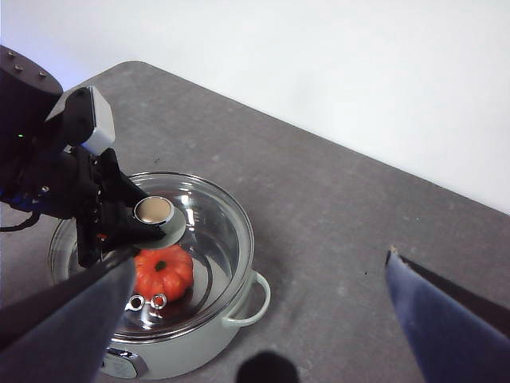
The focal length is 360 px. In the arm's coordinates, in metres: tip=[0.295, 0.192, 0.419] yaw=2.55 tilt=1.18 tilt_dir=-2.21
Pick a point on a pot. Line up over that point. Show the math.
Pot: pixel (208, 347)
Where the gripper would land: below the image
Gap right in the image ≈ -0.020 m
Gap up in the image ≈ 0.100 m
Image right, in the arm's axes = (cos(yaw), sin(yaw)) = (cos(2.55), sin(2.55)) = (-0.830, 0.558)
Image up, in the arm's axes = (-sin(yaw), cos(yaw)) = (-0.558, -0.830)
Move = gap right · image right + gap up · image up = -0.020 · (-0.830, 0.558) + 0.100 · (-0.558, -0.830) = (-0.039, -0.094) m
New position = tip + move = (0.295, 0.192) + (-0.039, -0.094) = (0.256, 0.098) m
Distance to move = √((-0.039)² + (-0.094)²) = 0.102 m
Already lined up (within 0.02 m)? 0.102 ≥ 0.02, so no
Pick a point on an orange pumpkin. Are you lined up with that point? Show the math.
Orange pumpkin: pixel (163, 272)
Where the gripper would land: below the image
Gap right in the image ≈ -0.085 m
Gap up in the image ≈ 0.173 m
Image right, in the arm's axes = (cos(yaw), sin(yaw)) = (cos(2.55), sin(2.55)) = (-0.830, 0.558)
Image up, in the arm's axes = (-sin(yaw), cos(yaw)) = (-0.558, -0.830)
Move = gap right · image right + gap up · image up = -0.085 · (-0.830, 0.558) + 0.173 · (-0.558, -0.830) = (-0.026, -0.191) m
New position = tip + move = (0.295, 0.192) + (-0.026, -0.191) = (0.269, 0.001) m
Distance to move = √((-0.026)² + (-0.191)²) = 0.193 m
Lined up (within 0.02 m)? 0.193 ≥ 0.02, so no
